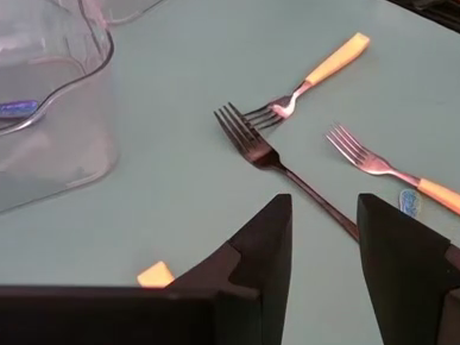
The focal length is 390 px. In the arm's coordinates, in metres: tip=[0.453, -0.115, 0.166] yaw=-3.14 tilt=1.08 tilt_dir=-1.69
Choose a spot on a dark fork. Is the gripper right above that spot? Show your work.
Dark fork: at (260, 150)
Where the gripper would land: below the picture
Error right in the picture ≈ 0.002 m
Error up in the picture ≈ 0.152 m
Picture right, in the arm's axes = (cos(yaw), sin(yaw)) = (cos(-3.14), sin(-3.14)) = (-1.000, -0.002)
Picture up, in the arm's axes = (-sin(yaw), cos(yaw)) = (0.002, -1.000)
Move = error right * picture right + error up * picture up = 0.002 * (-1.000, -0.002) + 0.152 * (0.002, -1.000) = (-0.002, -0.152) m
New position = tip + move = (0.453, -0.115) + (-0.002, -0.152) = (0.451, -0.267) m
Distance to move = sqrt((-0.002)^2 + (-0.152)^2) = 0.152 m
Lined up (within 0.02 m)? 0.152 >= 0.02, so no
